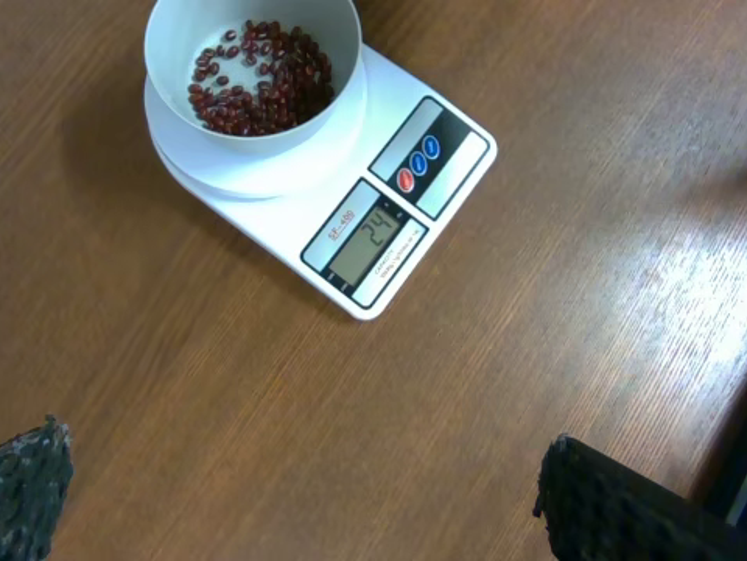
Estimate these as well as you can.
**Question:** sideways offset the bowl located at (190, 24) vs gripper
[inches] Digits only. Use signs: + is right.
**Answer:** -3.0

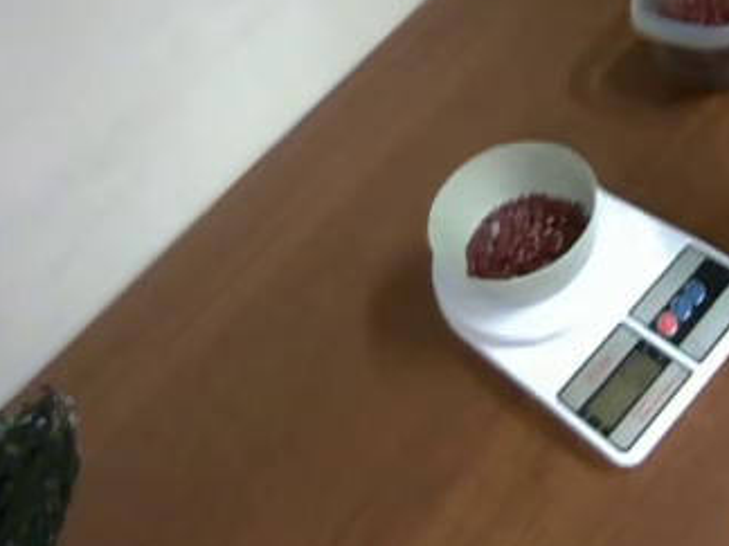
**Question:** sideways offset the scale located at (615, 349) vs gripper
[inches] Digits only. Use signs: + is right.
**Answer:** 4.8

